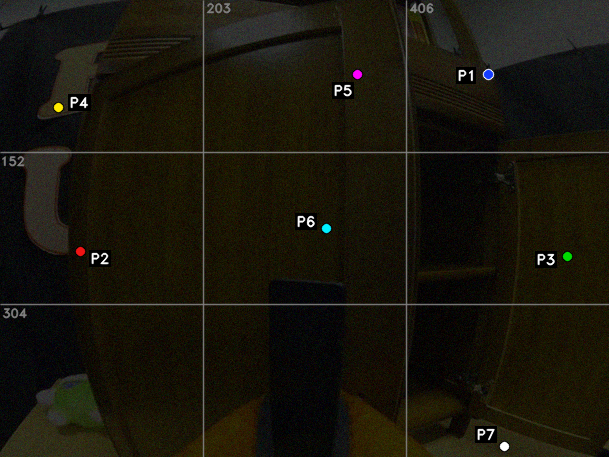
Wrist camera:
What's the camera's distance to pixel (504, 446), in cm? 36.0 centimetres
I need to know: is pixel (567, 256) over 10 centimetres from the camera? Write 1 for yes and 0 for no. 1
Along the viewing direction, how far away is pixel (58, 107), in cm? 59.4 centimetres
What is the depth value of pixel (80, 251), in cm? 23.5 centimetres
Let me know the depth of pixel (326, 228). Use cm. 15.9 centimetres
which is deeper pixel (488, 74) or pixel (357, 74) pixel (488, 74)
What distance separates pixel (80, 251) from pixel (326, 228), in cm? 22.7 centimetres
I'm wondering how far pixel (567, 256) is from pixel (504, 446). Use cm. 40.5 centimetres
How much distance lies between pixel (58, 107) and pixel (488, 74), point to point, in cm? 97.2 centimetres
